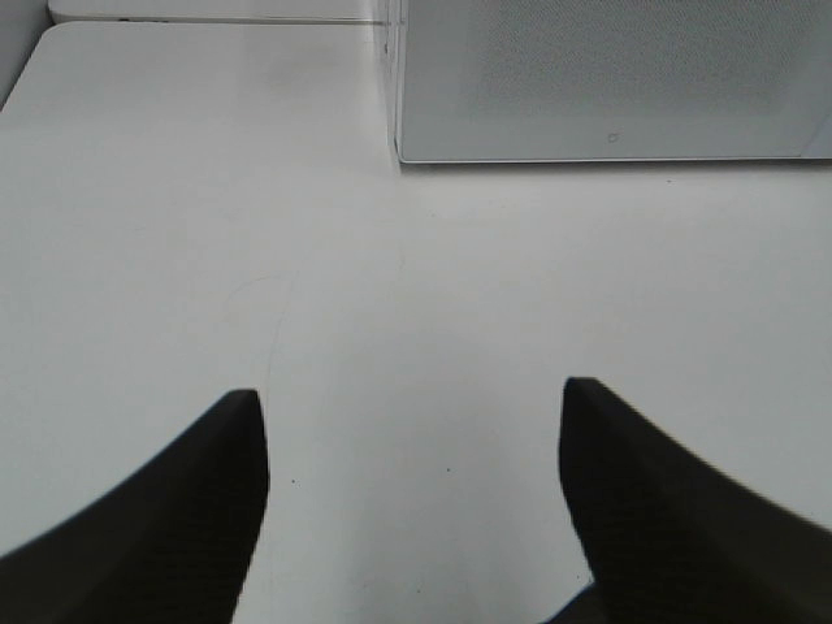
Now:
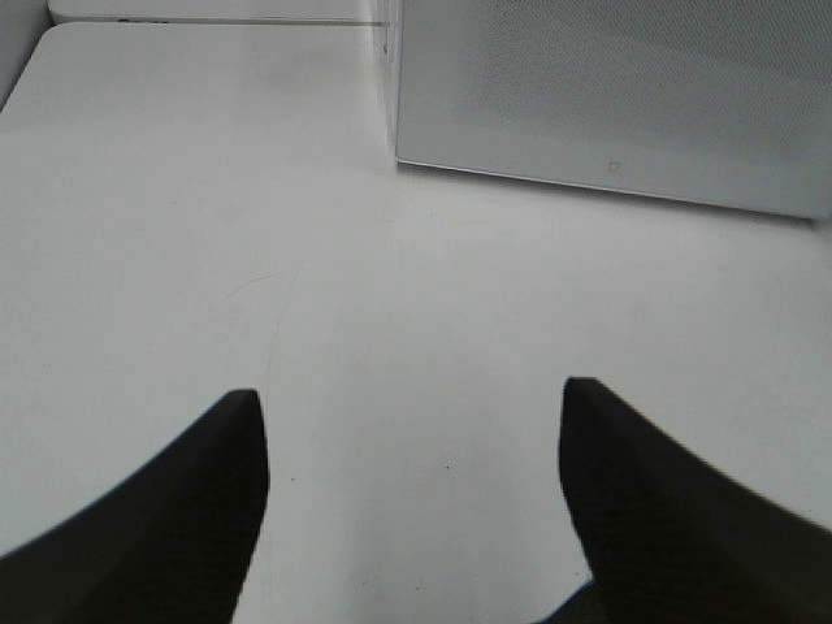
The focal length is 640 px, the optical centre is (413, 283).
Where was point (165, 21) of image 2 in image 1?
[165, 20]
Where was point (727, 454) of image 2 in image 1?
[729, 456]
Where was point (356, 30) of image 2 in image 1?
[357, 29]
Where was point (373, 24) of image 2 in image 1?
[374, 23]
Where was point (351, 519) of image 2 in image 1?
[351, 521]
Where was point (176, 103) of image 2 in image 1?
[176, 102]
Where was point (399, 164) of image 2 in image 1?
[402, 164]
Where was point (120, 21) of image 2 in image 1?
[120, 20]
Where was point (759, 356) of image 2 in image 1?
[761, 358]
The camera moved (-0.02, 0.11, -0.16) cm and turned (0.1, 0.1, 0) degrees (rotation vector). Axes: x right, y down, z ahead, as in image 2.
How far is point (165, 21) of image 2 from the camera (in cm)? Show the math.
Same point in image 1: (165, 20)
Lens distortion: small
With the camera's turn undone = (165, 20) rotated by (-0.1, -0.1, 0) degrees = (164, 21)
Disparity in x = 164 - 165 = -1 px, too small to triangulate
Depth ≈ 66.6 cm
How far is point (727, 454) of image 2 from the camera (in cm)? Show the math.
Same point in image 1: (729, 456)
Lens distortion: small
With the camera's turn undone = (729, 456) rotated by (-0.1, -0.1, 0) degrees = (728, 457)
Disparity in y = 457 - 454 = 3 px, too small to triangulate
Depth ≈ 35.9 cm
